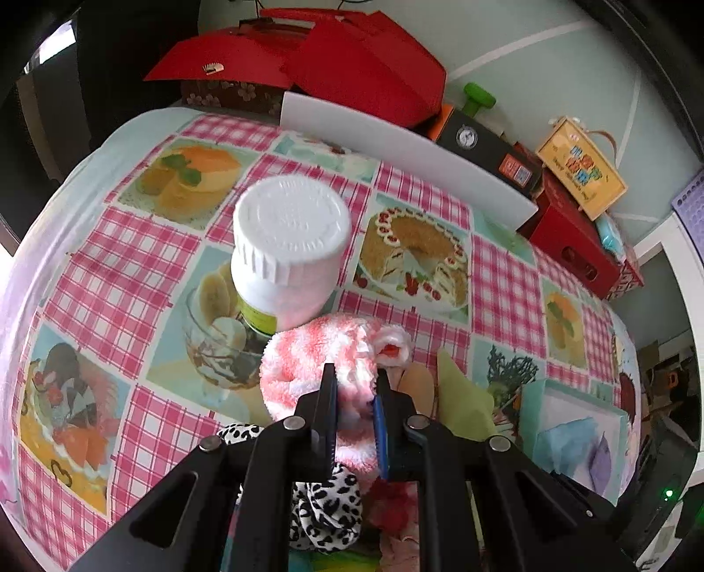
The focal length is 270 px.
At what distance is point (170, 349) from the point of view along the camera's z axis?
0.509ft

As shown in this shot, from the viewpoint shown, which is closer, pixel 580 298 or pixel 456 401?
pixel 456 401

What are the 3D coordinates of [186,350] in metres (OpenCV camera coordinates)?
(-0.112, 0.033, 0.159)

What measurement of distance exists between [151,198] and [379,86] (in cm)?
28.8

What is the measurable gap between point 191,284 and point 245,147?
0.17 metres

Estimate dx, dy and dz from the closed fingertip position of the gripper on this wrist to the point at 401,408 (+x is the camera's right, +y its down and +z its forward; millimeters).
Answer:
(18, 2, -43)

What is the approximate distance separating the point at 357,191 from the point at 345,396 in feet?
0.70

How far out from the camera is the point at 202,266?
18.5 cm

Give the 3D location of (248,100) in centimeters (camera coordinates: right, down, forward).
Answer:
(-19.5, -38.7, 38.2)

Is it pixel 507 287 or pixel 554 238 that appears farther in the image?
pixel 554 238

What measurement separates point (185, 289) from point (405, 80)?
0.34 m

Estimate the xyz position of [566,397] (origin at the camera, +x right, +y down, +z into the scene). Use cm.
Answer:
(24.7, 10.9, 22.2)

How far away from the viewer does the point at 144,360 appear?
0.14m

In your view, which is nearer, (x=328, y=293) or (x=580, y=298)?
(x=328, y=293)

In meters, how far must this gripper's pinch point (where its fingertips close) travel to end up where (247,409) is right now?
0.08

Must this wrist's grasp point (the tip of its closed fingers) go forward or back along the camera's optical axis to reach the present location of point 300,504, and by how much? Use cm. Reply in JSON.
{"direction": "back", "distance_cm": 3.0}

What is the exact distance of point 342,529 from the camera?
91mm

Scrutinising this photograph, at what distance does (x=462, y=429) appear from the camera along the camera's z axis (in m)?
0.18

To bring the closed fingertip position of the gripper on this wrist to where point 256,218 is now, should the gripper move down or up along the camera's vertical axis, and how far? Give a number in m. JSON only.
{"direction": "up", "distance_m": 0.068}

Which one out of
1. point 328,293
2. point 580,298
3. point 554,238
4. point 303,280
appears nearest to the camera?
point 303,280

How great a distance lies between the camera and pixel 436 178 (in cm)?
33.5

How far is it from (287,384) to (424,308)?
143mm

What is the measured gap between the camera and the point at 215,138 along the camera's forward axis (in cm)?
23.9

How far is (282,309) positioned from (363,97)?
0.31 m

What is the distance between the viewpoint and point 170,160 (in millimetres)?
211

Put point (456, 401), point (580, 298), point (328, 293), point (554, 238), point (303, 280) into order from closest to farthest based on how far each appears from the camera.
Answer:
point (303, 280)
point (328, 293)
point (456, 401)
point (580, 298)
point (554, 238)

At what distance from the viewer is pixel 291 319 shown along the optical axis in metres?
0.14
